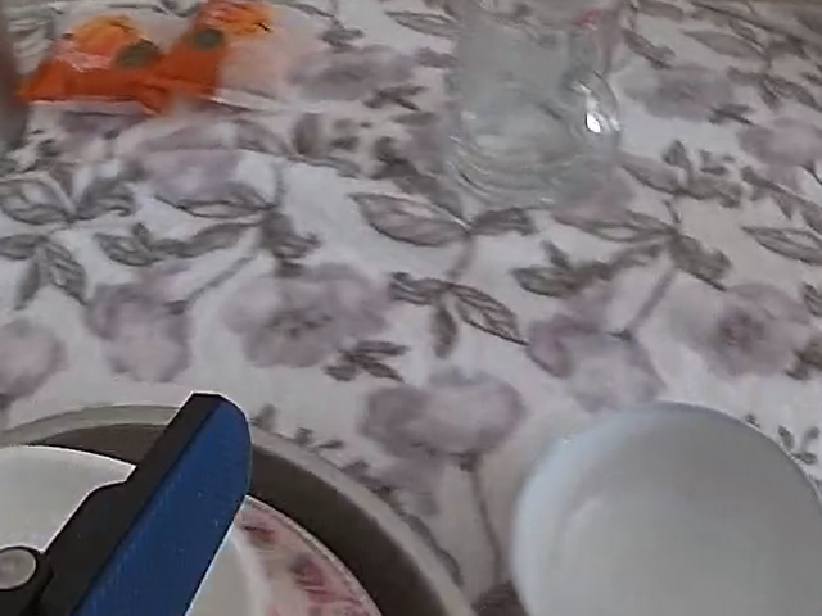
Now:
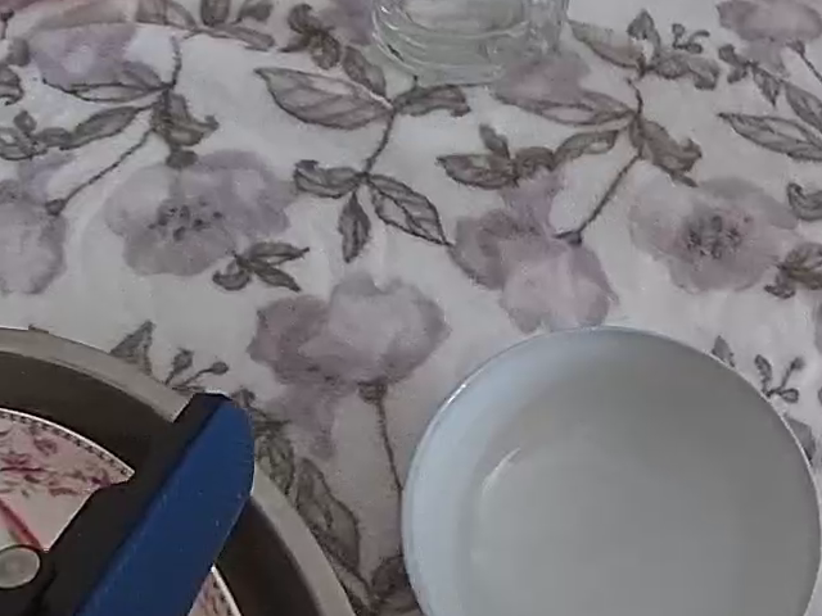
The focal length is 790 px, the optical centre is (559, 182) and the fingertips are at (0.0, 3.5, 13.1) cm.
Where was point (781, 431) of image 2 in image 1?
[804, 483]
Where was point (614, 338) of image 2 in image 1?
[666, 410]
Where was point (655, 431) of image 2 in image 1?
[701, 484]
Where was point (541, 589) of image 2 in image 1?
[616, 610]
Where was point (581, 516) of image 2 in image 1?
[643, 553]
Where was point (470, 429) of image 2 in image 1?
[553, 486]
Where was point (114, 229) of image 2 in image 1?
[233, 327]
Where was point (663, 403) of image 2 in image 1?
[707, 461]
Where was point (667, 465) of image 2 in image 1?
[711, 511]
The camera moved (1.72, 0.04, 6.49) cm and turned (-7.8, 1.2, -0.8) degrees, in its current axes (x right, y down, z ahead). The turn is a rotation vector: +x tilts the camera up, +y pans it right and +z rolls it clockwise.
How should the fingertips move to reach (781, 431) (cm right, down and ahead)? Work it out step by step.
In image 1: (804, 483)
Lens distortion: too large to triangulate
Depth ≈ 21.4 cm
Right of the camera ≈ 6.4 cm
Down from the camera ≈ 7.2 cm
From the fingertips = (right, down, depth) - fingertips = (6.4, 7.2, 21.4) - (0.0, 3.5, 13.1) = (6.4, 3.7, 8.3) cm
Between the fingers? no
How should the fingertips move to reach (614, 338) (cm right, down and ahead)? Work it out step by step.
In image 1: (666, 410)
Lens distortion: too large to triangulate
Depth ≈ 22.7 cm
Right of the camera = (x - centre x) * depth / focal length = (614 - 559) * 22.7 / 790 = 1.6 cm
Down from the camera = (y - centre y) * depth / focal length = (338 - 182) * 22.7 / 790 = 4.5 cm
From the fingertips = (right, down, depth) - fingertips = (1.6, 4.5, 22.7) - (0.0, 3.5, 13.1) = (1.6, 1.0, 9.6) cm
Between the fingers? no
